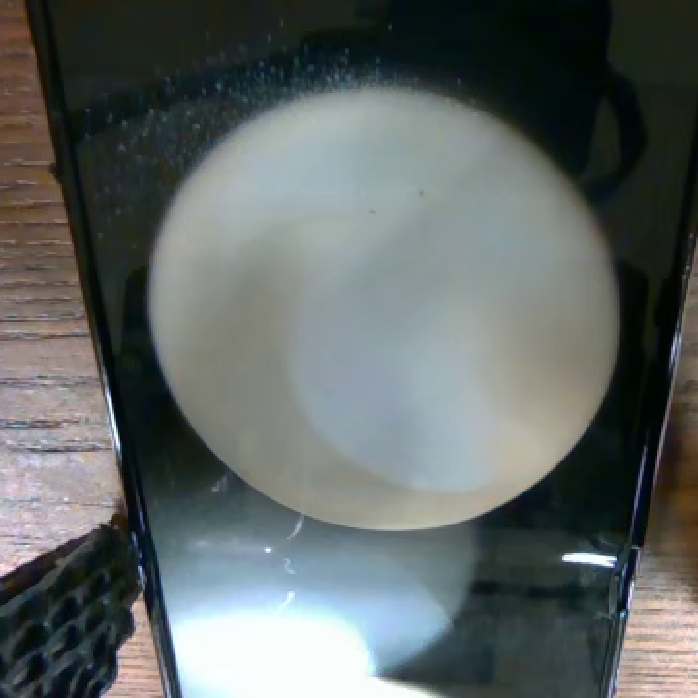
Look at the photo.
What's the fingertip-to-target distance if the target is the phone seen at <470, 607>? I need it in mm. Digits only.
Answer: 10
